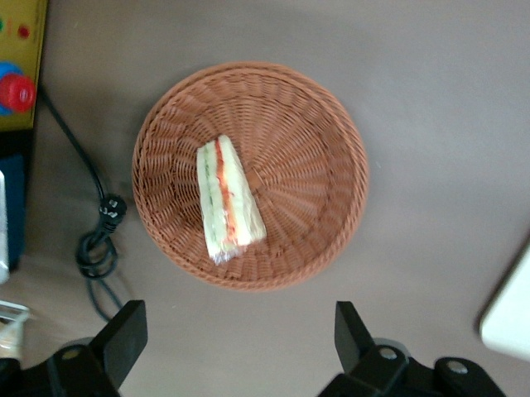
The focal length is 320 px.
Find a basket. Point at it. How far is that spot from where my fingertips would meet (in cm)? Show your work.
Where the fingertips would meet: pixel (243, 305), depth ~ 16.3 cm
Basket: pixel (332, 165), depth ~ 42.2 cm
Ahead = object depth - fingertip depth = 42.2 - 16.3 = 25.9 cm
Right of the fingertips ~ 9.8 cm
Down from the fingertips ~ -10.2 cm
Total distance = sqrt(ahead**2 + right**2 + down**2) = sqrt(25.9**2 + 9.8**2 + (-10.2)**2) = 29.5 cm
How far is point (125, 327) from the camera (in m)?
0.125
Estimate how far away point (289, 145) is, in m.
0.419
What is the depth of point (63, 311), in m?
0.527
